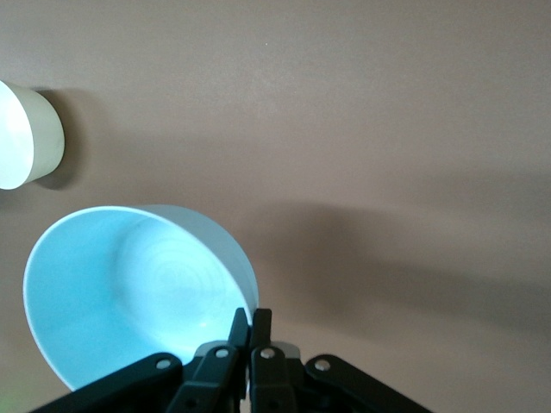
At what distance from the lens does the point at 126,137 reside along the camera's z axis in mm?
353

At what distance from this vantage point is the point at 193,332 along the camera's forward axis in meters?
0.20

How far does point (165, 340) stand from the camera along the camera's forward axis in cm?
19.7

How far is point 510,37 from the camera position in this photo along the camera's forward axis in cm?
22.4

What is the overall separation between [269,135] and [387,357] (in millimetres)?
230

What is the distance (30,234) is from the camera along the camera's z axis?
0.44 metres

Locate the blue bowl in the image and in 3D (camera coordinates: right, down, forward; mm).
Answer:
(129, 293), at (-86, 51, 196)

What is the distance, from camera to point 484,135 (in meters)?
0.24

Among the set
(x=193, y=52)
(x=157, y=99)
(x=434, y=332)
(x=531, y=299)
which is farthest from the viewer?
(x=157, y=99)

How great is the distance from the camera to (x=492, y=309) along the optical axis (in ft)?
0.87

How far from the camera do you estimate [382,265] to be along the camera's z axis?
28.9 centimetres

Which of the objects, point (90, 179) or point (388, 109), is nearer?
point (388, 109)

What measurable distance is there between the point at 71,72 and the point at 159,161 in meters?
0.14

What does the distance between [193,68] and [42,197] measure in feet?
0.88

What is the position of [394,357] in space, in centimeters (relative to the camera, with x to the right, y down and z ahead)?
(10.9, 13.9, 30.4)

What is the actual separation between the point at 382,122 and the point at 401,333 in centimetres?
18.6

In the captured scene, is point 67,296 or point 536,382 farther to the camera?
point 536,382

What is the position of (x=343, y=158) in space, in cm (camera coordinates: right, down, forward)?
(5.7, -4.1, 28.0)

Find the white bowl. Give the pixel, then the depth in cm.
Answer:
(25, 136), 35.8 cm
